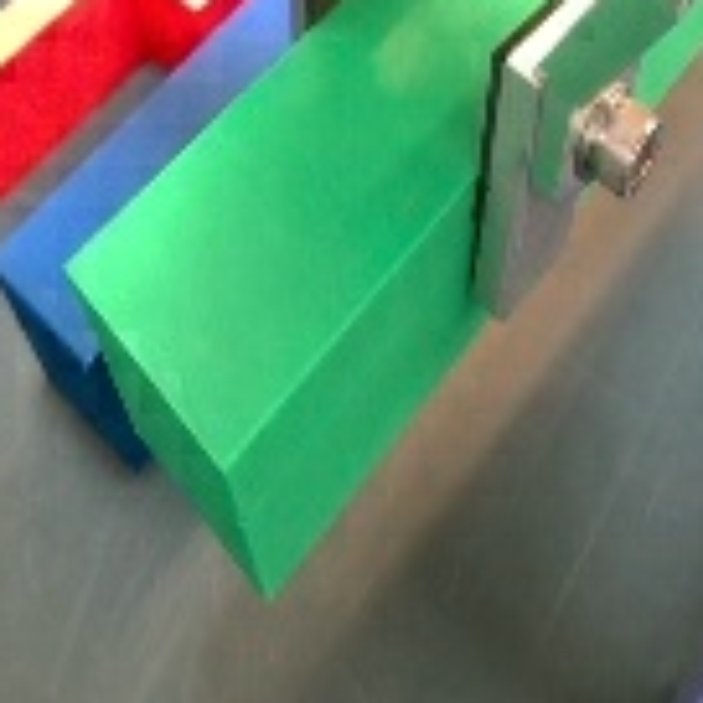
Find any bar. Give the pixel, then the depth in centimetres.
(307, 250), 13 centimeters
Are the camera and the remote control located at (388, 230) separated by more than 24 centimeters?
This image doesn't seem to have a remote control in it.
